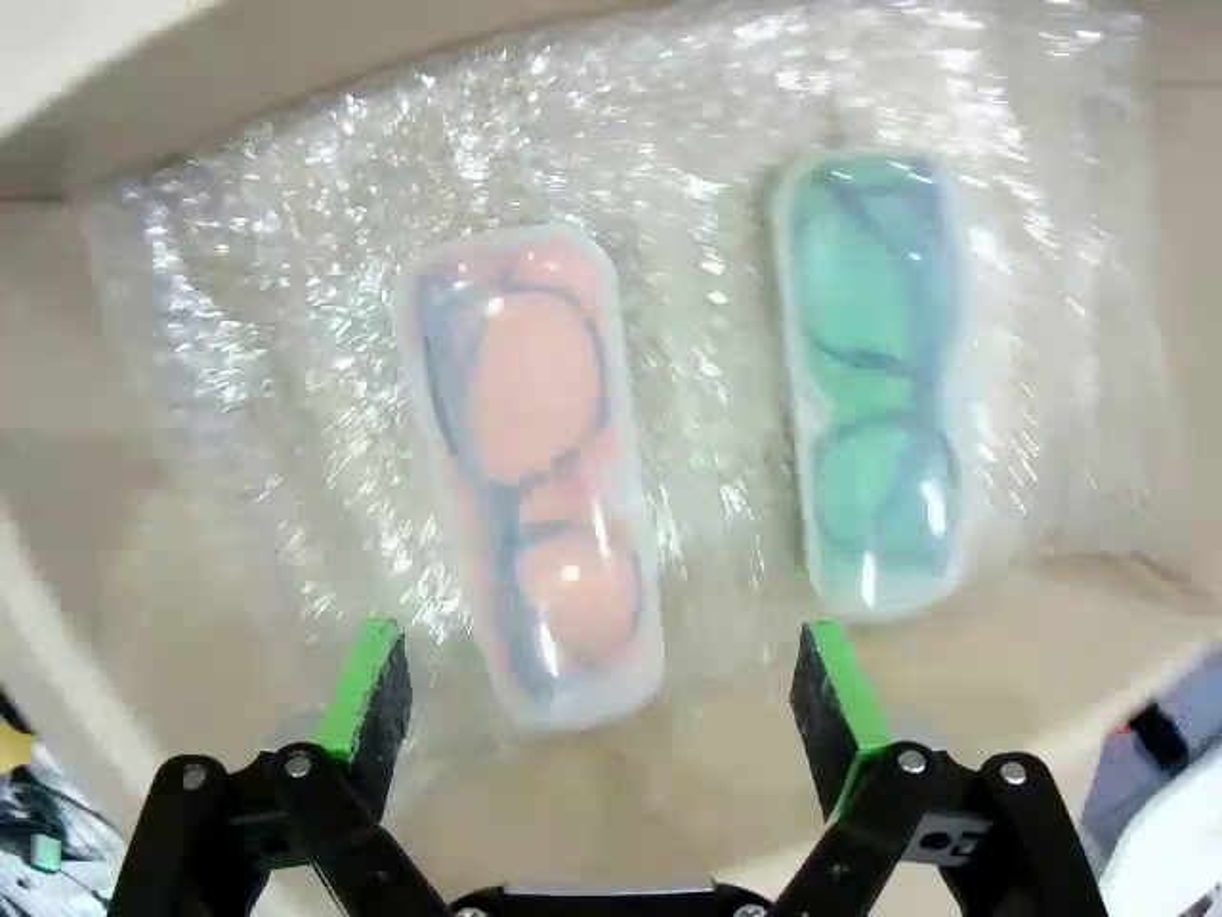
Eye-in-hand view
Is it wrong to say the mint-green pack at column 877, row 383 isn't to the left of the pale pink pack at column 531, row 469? No
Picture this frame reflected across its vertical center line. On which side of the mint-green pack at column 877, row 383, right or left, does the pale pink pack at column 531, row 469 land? Right
